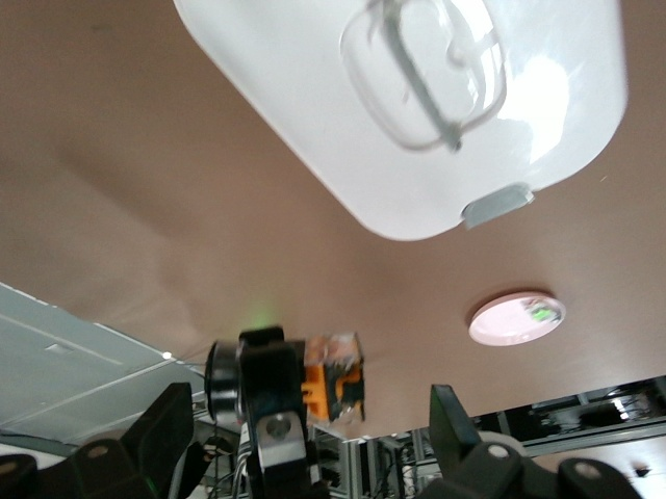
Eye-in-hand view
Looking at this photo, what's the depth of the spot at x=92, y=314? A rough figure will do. About 0.77m.
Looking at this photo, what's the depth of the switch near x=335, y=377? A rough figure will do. About 0.14m.
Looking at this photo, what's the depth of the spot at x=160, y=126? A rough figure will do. About 0.48m.
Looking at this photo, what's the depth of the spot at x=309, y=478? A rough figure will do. About 0.13m.
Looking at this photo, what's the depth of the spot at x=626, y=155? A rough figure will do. About 0.52m.
